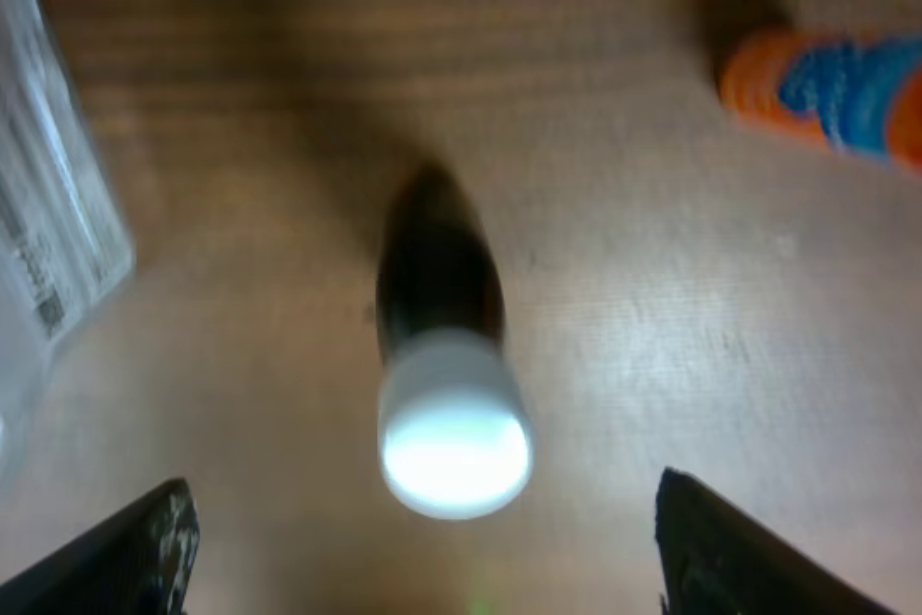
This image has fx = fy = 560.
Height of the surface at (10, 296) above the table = 7.3 centimetres.
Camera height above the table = 18.9 centimetres.
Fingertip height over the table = 12.1 centimetres.
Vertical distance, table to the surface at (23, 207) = 5.4 centimetres.
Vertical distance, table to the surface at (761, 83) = 2.1 centimetres.
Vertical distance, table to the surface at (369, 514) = 0.0 centimetres.
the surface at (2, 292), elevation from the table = 7.5 centimetres.
